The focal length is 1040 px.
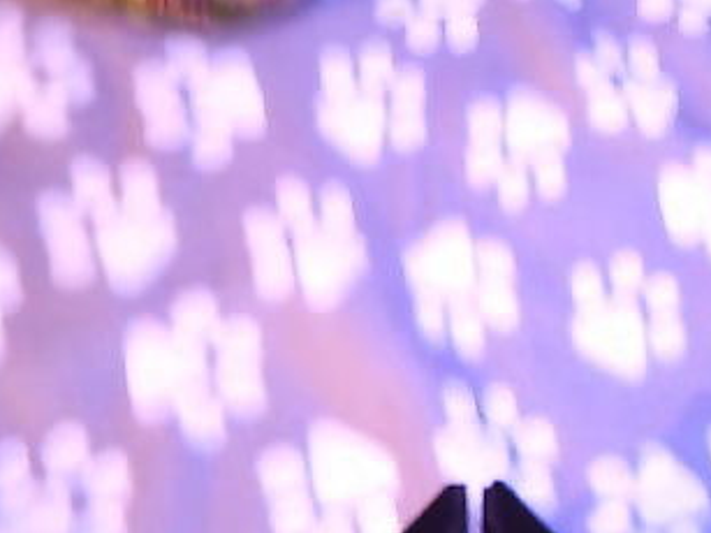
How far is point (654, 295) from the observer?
0.268 m

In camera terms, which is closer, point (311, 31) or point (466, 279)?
point (466, 279)

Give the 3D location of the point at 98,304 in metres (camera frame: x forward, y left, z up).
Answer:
(0.248, 0.060, -0.009)

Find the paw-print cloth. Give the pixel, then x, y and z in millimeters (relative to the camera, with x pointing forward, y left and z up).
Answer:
(656, 184), at (281, -82, 23)

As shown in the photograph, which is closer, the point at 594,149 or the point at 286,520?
the point at 286,520

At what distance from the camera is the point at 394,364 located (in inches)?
9.91

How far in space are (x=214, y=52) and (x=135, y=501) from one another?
11.8 cm

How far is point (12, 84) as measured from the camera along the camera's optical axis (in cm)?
26.7

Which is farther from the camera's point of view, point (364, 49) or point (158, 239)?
point (364, 49)

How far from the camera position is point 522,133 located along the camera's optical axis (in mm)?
282

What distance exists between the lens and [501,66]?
0.289 meters

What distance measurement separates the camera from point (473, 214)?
27.1 centimetres

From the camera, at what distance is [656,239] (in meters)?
0.275

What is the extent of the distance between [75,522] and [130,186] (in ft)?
0.267

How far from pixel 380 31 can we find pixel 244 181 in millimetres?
60

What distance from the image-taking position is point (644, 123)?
0.288m

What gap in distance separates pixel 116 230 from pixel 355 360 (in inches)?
2.56

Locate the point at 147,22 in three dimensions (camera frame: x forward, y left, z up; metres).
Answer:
(0.279, 0.054, 0.064)
